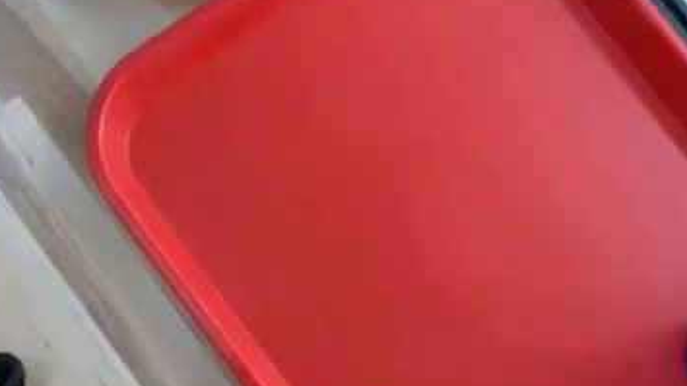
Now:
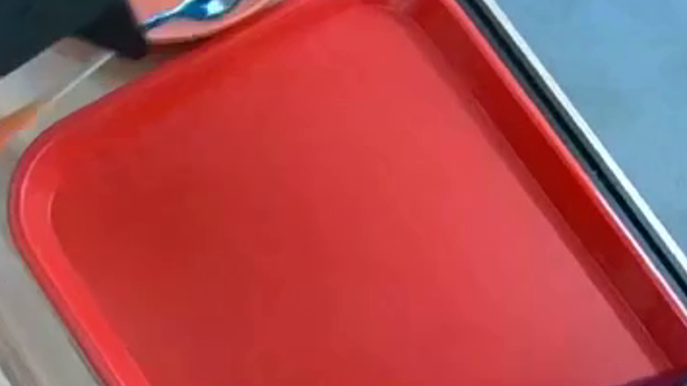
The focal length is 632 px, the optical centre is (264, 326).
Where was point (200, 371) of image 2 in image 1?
[295, 310]
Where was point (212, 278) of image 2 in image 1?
[301, 211]
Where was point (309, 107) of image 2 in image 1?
[394, 19]
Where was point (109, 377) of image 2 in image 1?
[203, 320]
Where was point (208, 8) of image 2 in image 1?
out of view
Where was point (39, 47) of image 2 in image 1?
moved
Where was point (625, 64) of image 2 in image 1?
out of view
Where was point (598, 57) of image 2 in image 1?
out of view
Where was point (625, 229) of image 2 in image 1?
out of view
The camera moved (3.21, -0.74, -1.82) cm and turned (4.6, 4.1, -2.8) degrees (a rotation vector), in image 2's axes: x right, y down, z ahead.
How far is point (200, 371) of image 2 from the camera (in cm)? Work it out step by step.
Same point in image 1: (295, 310)
Lens distortion: small
Corrected for the turn = (295, 310) rotated by (-4.6, -4.1, 2.8) degrees = (249, 361)
Shift in x = 249 - 200 = 49 px
Pixels from centre = 249 - 264 = -15 px
Depth = (focal length · move right - pixels from centre · move ahead) / shift = (632 · 3.21 - (-15) · (-1.82)) / 49 = (2028.72 - 27.3) / 49 = 2001.42 / 49 = 40.8 cm
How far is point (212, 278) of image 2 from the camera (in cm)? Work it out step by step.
Same point in image 1: (301, 211)
Lens distortion: small
Corrected for the turn = (301, 211) rotated by (-4.6, -4.1, 2.8) degrees = (260, 264)
Shift in x = 260 - 212 = 48 px
Pixels from centre = 260 - 264 = -4 px
Depth = (focal length · move right - pixels from centre · move ahead) / shift = (632 · 3.21 - (-4) · (-1.82)) / 48 = (2028.72 - 7.28) / 48 = 2021.44 / 48 = 42.1 cm
